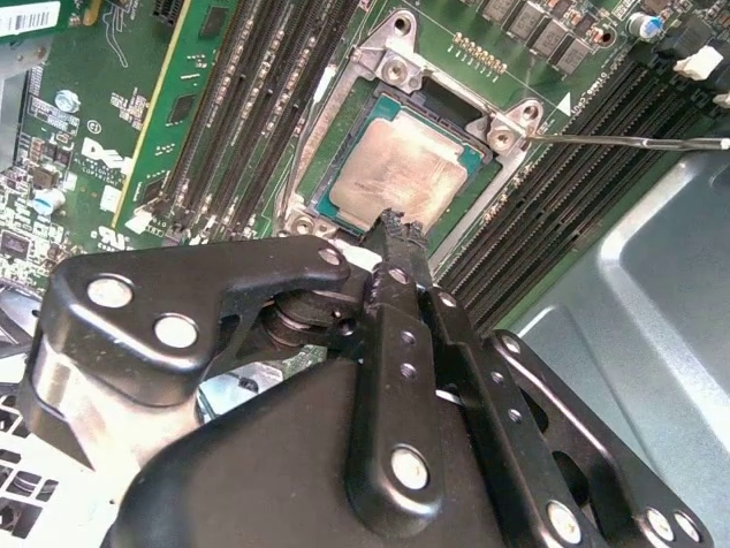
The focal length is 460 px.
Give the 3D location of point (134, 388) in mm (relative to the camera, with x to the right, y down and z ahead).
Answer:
(-32, 16, 64)

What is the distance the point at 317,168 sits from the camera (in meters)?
0.178

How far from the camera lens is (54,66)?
15.9cm

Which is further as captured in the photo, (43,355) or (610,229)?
(610,229)

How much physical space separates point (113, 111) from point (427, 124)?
116mm

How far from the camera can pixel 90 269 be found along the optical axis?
6.9 cm

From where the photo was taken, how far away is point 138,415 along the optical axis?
0.207 ft

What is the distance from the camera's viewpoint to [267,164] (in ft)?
0.581

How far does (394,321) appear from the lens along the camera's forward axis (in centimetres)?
9.4

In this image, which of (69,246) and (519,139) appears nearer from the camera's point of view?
(519,139)

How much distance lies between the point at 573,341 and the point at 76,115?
0.214 meters

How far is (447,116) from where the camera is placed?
0.167 meters

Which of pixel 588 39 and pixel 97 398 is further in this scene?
pixel 588 39

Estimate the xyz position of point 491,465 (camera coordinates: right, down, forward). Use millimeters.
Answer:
(21, 32, 76)

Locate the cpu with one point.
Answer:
(400, 172)

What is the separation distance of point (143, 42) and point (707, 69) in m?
0.184

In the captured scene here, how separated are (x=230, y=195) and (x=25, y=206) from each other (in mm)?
90

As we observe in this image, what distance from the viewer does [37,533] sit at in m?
0.207
